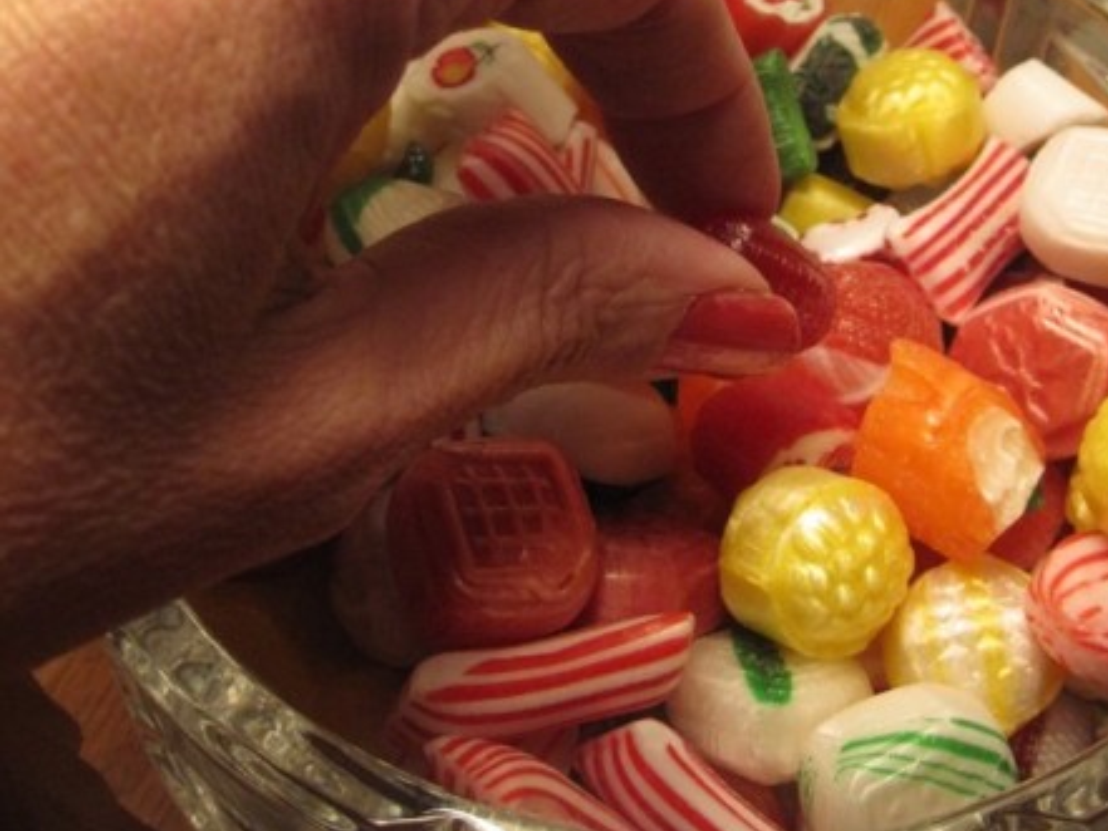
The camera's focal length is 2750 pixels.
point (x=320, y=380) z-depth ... 7.7 inches
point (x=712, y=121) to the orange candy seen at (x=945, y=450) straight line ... 1.8 inches
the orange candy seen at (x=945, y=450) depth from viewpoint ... 10.3 inches
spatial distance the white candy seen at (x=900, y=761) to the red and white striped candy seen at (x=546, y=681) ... 1.3 inches
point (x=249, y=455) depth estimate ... 7.6 inches
